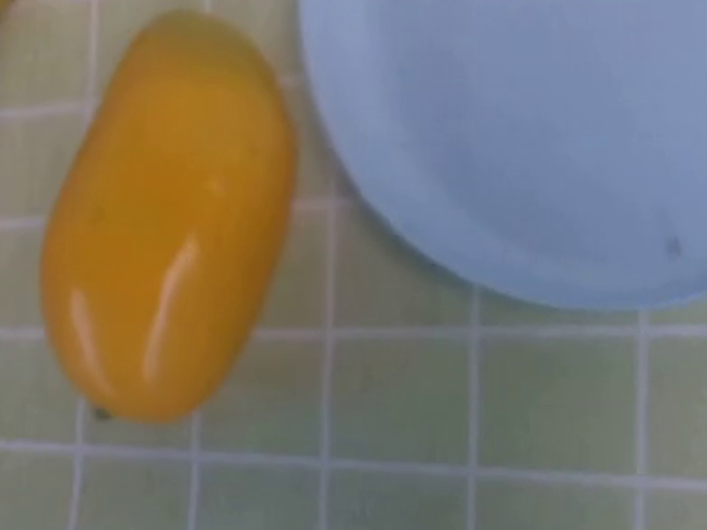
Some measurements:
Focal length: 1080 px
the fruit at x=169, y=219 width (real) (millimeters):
63
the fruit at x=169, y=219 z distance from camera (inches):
11.8
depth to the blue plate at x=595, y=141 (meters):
0.291
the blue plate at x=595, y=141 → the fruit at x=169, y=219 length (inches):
4.6
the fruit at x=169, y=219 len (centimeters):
11.8
